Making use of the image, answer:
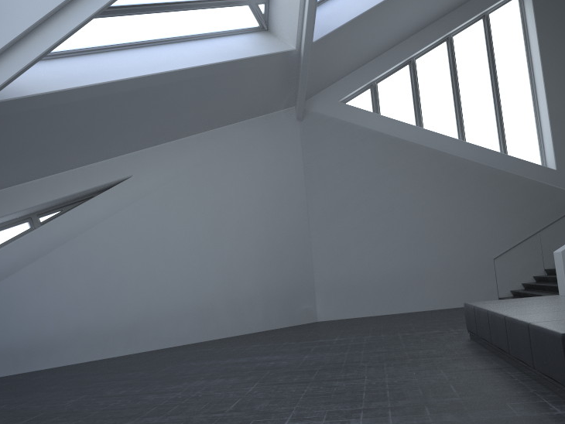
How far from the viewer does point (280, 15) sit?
16979 millimetres

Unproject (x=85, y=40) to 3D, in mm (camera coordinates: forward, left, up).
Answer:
(13272, 3831, 3335)

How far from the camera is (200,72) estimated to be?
14.9 meters

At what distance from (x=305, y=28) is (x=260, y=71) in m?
1.52

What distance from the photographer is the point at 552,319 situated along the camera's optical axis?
6.69 meters

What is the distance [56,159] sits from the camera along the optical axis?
13062mm

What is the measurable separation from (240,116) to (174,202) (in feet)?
10.8

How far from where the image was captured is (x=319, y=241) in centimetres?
1894

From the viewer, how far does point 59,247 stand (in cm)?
1283

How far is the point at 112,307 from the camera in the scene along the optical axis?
1359 cm

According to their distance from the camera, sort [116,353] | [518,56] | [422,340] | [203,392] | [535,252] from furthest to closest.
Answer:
[518,56]
[535,252]
[116,353]
[422,340]
[203,392]

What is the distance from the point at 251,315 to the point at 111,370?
5849 millimetres

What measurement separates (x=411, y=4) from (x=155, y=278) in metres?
10.5

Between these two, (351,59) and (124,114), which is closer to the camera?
(124,114)

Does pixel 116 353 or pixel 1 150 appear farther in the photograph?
pixel 116 353

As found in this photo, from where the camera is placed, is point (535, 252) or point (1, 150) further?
point (535, 252)

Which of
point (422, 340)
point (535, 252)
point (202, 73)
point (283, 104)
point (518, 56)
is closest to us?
point (422, 340)

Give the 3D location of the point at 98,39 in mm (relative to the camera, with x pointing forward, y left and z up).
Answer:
(13522, 3643, 3414)

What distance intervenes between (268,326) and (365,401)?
1075 centimetres

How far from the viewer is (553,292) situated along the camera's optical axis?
53.4ft

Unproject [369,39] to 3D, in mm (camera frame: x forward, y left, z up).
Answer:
(18935, -2425, 4818)

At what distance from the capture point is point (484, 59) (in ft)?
68.8

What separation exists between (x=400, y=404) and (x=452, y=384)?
99 centimetres
